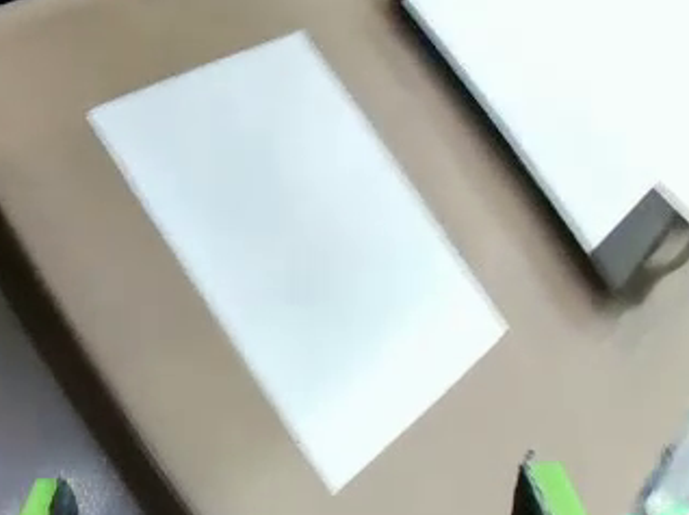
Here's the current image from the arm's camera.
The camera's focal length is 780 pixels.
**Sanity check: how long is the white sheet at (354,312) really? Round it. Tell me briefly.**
Best guess, 12 inches.

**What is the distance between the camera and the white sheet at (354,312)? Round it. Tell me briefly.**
Its depth is about 22 inches.

